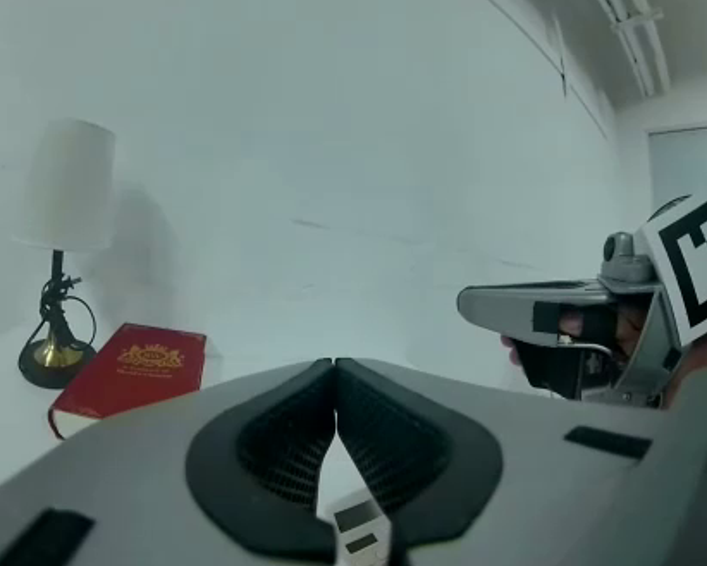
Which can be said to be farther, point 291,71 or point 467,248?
point 467,248

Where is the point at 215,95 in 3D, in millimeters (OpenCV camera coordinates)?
(-264, -358, 376)

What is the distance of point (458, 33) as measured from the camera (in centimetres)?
59.8

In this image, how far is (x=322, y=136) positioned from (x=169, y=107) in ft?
1.045

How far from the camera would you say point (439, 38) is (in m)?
0.569

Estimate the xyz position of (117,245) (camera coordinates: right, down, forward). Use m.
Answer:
(-0.430, -0.053, 0.363)

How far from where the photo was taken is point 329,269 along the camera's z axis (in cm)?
56.0

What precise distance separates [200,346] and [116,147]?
1.332 feet

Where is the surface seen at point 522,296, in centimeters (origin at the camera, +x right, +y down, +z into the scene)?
(11.2, 1.2, 16.1)

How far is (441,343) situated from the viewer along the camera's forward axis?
2.500 ft

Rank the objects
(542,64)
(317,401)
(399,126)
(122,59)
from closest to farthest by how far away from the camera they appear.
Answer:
(317,401) < (122,59) < (399,126) < (542,64)

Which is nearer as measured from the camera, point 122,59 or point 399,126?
point 122,59

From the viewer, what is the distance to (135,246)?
1.243 ft

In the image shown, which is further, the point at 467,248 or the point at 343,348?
the point at 467,248

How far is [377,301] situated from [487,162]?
0.567 m

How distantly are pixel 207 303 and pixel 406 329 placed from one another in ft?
1.593

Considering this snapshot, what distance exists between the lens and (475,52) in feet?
2.106

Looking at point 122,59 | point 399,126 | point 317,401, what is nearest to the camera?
point 317,401

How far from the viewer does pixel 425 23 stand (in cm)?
53.9

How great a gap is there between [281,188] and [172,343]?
358 mm

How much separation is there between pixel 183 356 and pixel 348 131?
0.553 m

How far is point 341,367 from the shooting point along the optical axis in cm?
10.6

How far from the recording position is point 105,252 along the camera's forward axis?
354 mm
